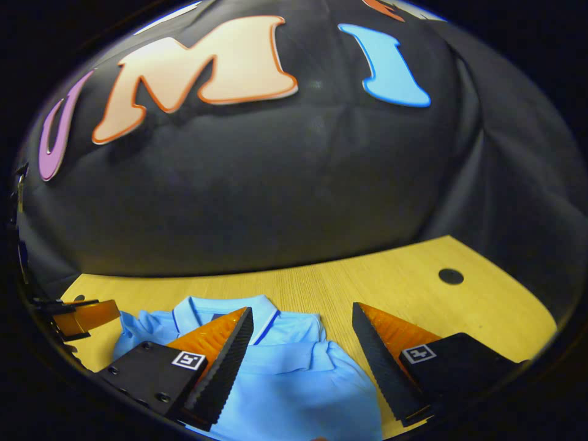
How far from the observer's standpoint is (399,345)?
0.232 feet

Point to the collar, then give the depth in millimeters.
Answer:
(225, 306), 267 millimeters

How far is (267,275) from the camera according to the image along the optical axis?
349 millimetres

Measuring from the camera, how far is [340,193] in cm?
31.3

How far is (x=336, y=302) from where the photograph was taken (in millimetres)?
269

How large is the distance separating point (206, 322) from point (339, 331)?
193 mm

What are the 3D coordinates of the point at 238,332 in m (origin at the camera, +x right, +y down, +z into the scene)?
(-0.035, 0.078, 0.099)

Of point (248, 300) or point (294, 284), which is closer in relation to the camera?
point (248, 300)

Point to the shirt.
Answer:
(290, 386)

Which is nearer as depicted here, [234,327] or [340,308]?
[234,327]

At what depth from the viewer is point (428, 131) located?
292 mm

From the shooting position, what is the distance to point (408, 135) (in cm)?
28.8

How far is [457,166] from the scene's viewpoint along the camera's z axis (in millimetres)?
356

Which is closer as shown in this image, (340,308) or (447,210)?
(340,308)

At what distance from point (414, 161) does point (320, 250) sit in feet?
0.91

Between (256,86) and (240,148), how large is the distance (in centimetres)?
11.4

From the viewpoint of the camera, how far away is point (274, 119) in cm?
24.3

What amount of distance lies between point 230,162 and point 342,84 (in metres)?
0.23

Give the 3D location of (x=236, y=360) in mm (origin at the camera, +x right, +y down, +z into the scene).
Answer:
(-35, 93, 83)
